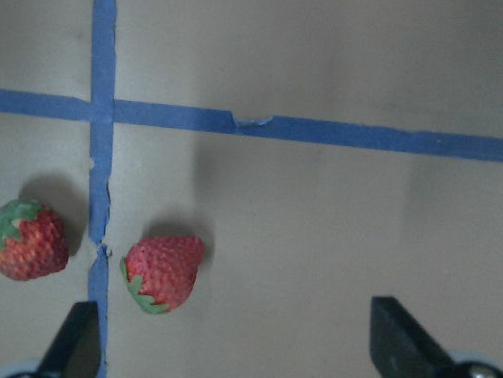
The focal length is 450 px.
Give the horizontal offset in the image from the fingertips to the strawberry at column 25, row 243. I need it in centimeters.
left 8.0 centimeters

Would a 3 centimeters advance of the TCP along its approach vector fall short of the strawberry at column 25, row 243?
nope

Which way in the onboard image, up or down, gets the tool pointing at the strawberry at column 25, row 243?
up

